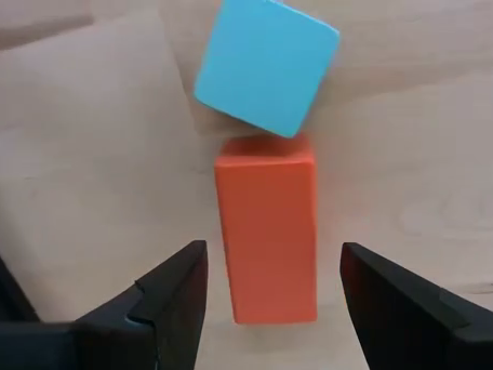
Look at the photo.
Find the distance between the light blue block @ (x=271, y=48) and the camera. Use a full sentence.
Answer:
From the lens, the light blue block @ (x=271, y=48) is about 8.6 cm away.
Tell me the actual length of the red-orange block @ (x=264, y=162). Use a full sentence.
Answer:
The object referred to as the red-orange block @ (x=264, y=162) is roughly 6.5 cm long.
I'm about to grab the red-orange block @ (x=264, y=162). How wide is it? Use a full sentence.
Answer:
The red-orange block @ (x=264, y=162) is roughly 2.9 cm across.
